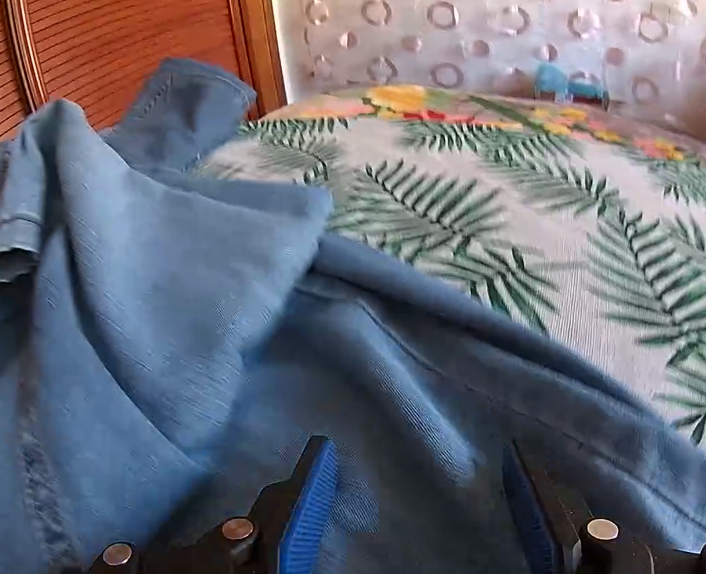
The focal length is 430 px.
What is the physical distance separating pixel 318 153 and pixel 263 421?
0.273 metres

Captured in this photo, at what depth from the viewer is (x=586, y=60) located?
1517 millimetres

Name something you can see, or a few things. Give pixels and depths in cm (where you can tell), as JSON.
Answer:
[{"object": "wooden wall", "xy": [78, 8]}, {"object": "bed", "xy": [594, 228], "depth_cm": 23.5}]

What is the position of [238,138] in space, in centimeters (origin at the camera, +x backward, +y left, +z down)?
(-42.2, 12.1, -15.5)

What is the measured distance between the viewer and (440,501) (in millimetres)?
111

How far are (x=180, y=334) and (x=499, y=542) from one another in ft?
0.433

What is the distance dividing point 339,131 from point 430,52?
5.708 ft

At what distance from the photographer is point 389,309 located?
178 mm

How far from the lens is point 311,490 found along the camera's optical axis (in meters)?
0.094

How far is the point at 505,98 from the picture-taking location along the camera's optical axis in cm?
125.2

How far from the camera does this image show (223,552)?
0.229 ft

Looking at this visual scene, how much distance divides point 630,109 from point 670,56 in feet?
1.103

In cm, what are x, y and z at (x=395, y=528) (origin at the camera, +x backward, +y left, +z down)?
(-11.0, -1.0, 6.8)

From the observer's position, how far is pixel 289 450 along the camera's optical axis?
132 mm

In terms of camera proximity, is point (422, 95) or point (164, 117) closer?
point (164, 117)

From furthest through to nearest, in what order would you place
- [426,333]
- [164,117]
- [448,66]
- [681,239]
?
[448,66]
[164,117]
[681,239]
[426,333]

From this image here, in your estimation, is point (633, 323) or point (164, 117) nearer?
point (633, 323)

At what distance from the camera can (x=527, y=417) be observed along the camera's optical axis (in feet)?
0.420
